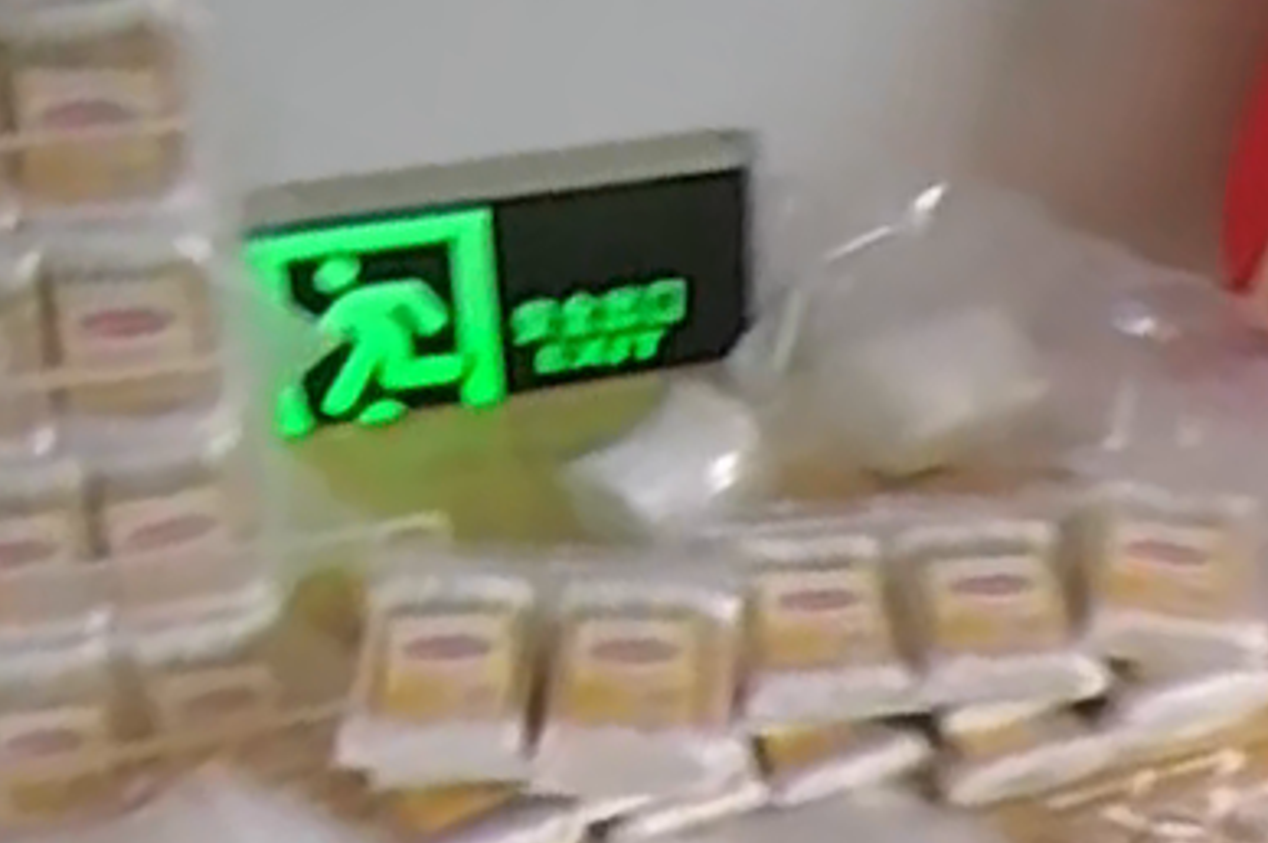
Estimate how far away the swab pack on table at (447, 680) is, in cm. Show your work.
Opposite edges: (434, 573), (434, 786)
Actual size ~ 6.9 cm
Size in pixels = 786 - 573 = 213 px
Focal length ~ 2200 px
Distance = focal length * actual size / size in pixels = 2200 * 6.9 / 213 = 71.3 cm
